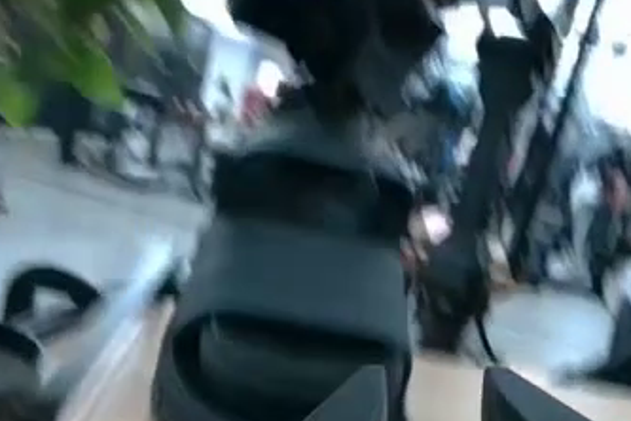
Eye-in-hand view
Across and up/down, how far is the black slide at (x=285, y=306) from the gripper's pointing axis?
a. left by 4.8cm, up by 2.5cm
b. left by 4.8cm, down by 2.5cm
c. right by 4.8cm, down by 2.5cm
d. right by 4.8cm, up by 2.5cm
b. left by 4.8cm, down by 2.5cm
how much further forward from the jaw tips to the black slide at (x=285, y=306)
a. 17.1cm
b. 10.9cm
b. 10.9cm
